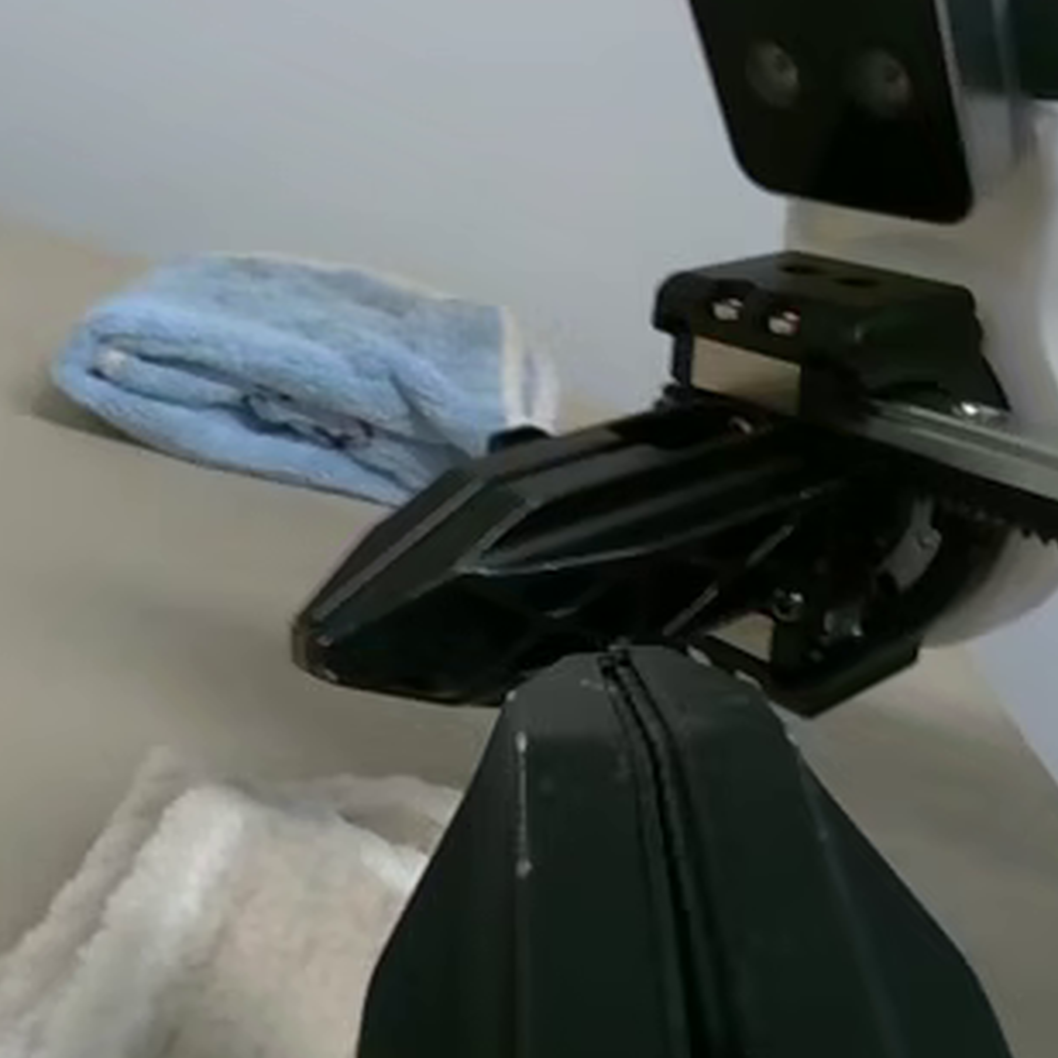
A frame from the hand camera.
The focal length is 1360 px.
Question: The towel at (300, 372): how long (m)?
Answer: 0.150

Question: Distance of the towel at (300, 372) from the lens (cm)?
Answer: 40.7

